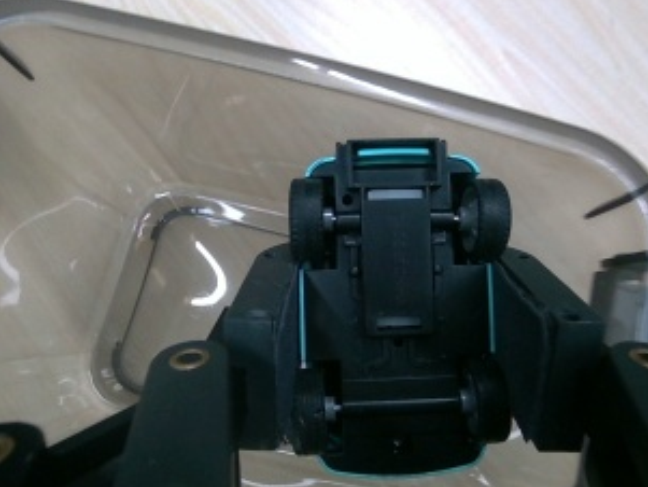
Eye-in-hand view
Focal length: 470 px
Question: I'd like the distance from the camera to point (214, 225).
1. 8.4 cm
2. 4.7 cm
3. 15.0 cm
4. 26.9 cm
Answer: 4.

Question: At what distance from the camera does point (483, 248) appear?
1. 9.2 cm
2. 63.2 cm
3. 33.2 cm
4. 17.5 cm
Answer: 1.

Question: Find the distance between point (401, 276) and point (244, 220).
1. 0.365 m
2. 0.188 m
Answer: 2.

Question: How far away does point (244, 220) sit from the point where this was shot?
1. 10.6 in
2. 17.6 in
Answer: 1.

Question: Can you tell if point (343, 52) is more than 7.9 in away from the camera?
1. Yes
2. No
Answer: 1.

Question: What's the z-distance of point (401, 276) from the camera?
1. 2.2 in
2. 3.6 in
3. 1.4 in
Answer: 2.

